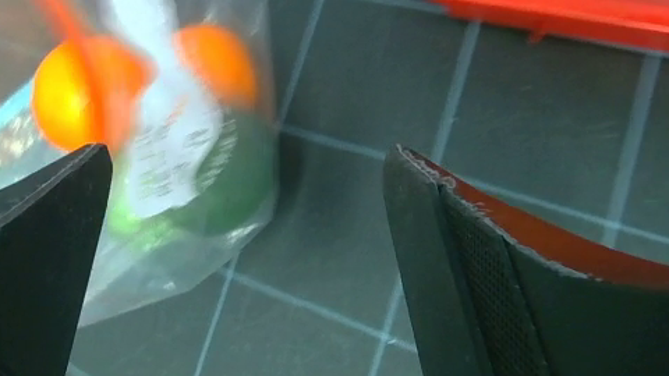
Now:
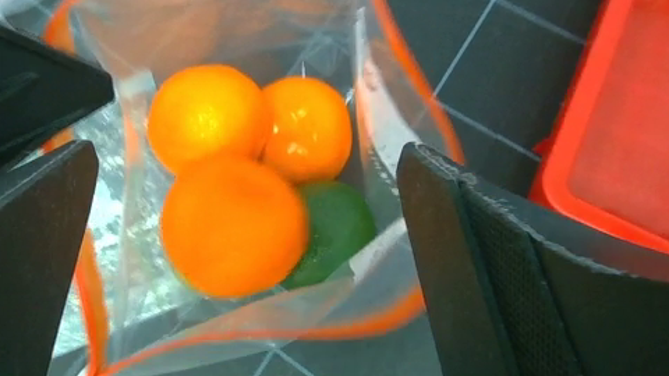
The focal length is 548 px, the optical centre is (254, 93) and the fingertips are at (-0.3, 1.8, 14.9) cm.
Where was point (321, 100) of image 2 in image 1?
[208, 46]
